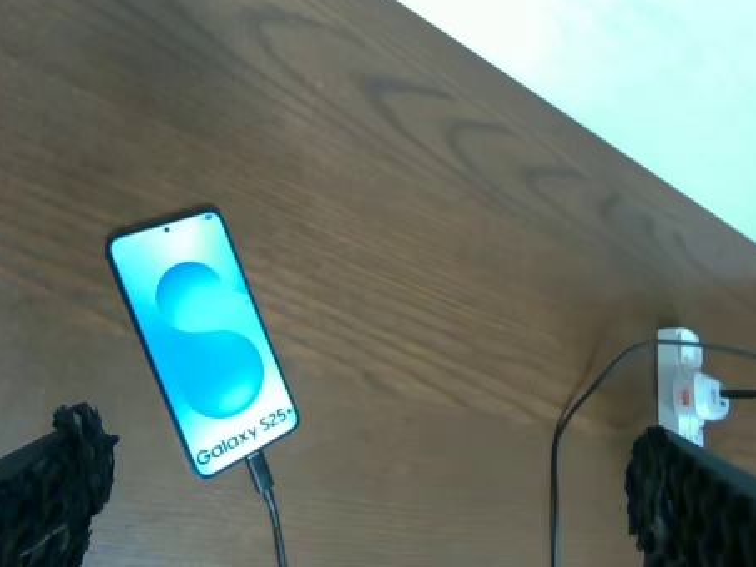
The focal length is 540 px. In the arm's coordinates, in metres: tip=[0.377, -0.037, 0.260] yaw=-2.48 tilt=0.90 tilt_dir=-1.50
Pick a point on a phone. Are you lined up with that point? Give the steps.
Phone: pixel (182, 280)
Going straight down, the gripper lands at: (100, 420)
Offset right in the picture: about 0.035 m
Offset up in the picture: about 0.084 m
Picture right, in the arm's axes = (cos(yaw), sin(yaw)) = (cos(-2.48), sin(-2.48)) = (-0.789, -0.614)
Picture up, in the arm's axes = (-sin(yaw), cos(yaw)) = (0.614, -0.789)
Move = offset right * picture right + offset up * picture up = 0.035 * (-0.789, -0.614) + 0.084 * (0.614, -0.789) = (0.024, -0.088) m
Target = tip + move = (0.377, -0.037) + (0.024, -0.088) = (0.401, -0.125) m
Length of the move = sqrt(0.024^2 + (-0.088)^2) = 0.091 m
Lined up (within 0.02 m)? 0.091 >= 0.02, so no
